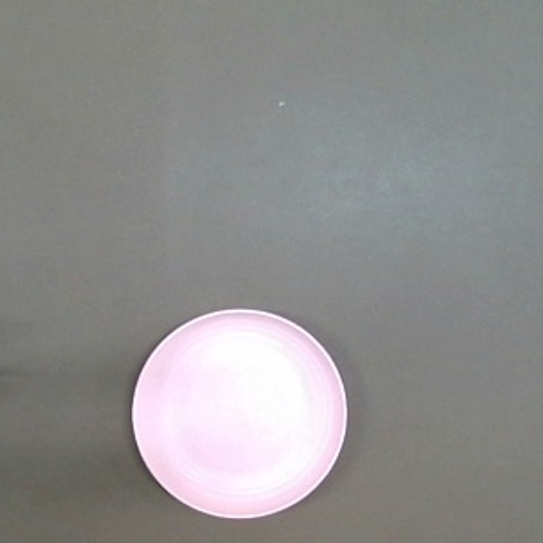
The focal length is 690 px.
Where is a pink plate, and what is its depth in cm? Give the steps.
Pixel: (237, 396)
Edges: (134, 413), (346, 413)
Apparent span = 346 - 134 = 212 px
Actual span ≈ 19.6 cm
Depth = focal length * actual span / apparent span = 690 * 19.6 / 212 = 63.8 cm
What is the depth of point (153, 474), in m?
0.636
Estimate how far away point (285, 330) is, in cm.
63.4
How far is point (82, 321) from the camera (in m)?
0.644
